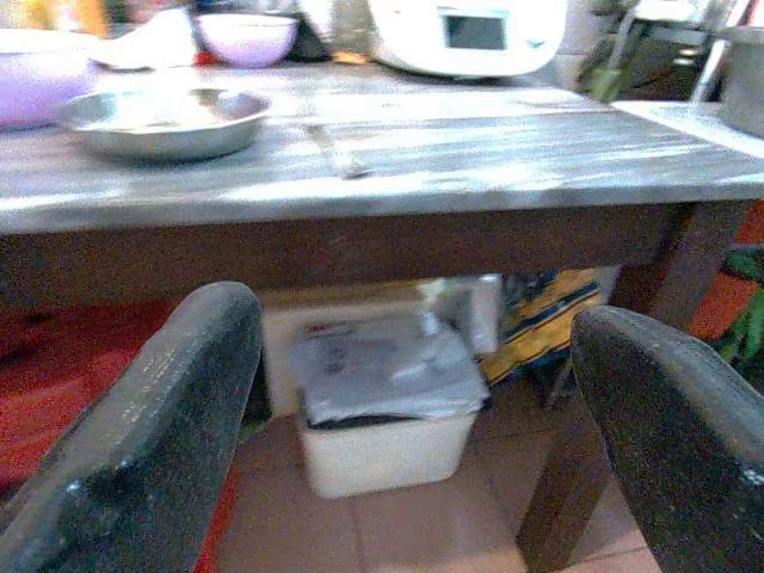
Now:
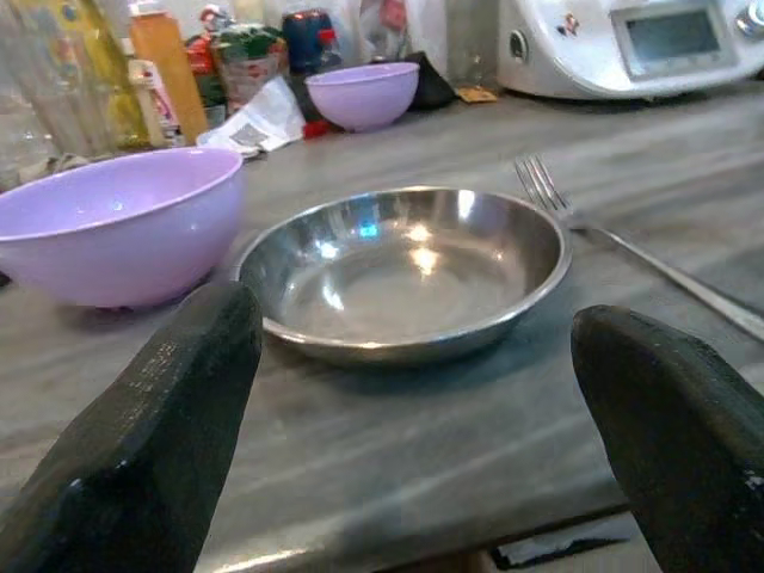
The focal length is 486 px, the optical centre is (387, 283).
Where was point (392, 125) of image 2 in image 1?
[269, 67]
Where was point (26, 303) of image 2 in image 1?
out of view
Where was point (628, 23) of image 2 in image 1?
[448, 17]
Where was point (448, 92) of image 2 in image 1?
[322, 51]
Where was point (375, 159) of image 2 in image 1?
[234, 83]
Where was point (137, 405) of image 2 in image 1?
on the gripper
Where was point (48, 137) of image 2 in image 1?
out of view
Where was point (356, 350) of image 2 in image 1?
[113, 134]
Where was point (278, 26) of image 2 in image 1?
out of view
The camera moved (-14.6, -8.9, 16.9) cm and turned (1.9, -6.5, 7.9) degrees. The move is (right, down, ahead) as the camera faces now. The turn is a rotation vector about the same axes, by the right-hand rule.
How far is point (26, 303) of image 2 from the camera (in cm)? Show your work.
In image 1: out of view, so can't triangulate
Depth ≈ 29.2 cm
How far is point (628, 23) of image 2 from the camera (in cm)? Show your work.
In image 1: (448, 17)
Lens distortion: small
With the camera's turn undone = (448, 17) rotated by (-1.9, 6.5, -7.9) degrees = (467, 24)
Parallax in x = 467 - 628 = -161 px
Pixels from centre = 467 - 387 = 80 px
Depth = (focal length × move right - pixels from centre × move ahead) / parallax = (486 × (-14.6) - 80 × 16.9) / (-161) = (-7095.6 - 1352) / (-161) = -8447.6 / (-161) = 52.5 cm
